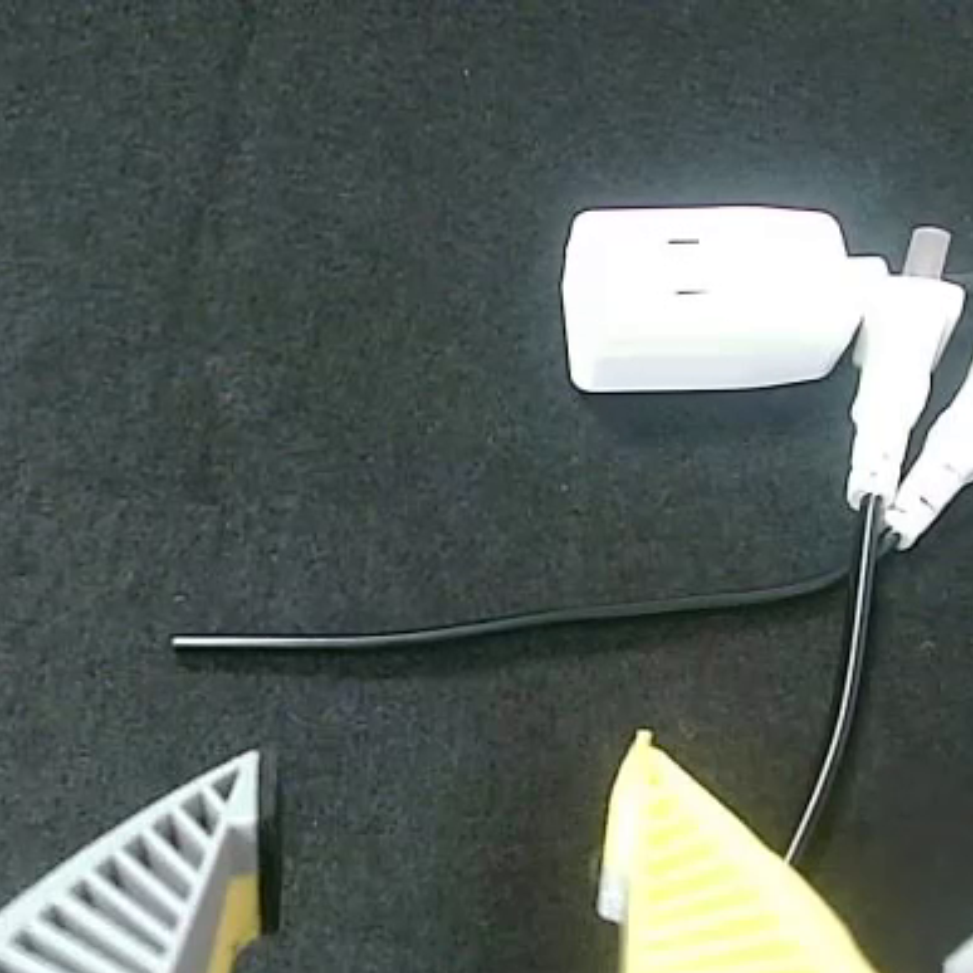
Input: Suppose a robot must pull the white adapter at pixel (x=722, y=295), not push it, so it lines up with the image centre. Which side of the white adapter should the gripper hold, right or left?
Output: left
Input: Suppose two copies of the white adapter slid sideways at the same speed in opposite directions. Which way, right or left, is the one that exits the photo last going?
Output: left
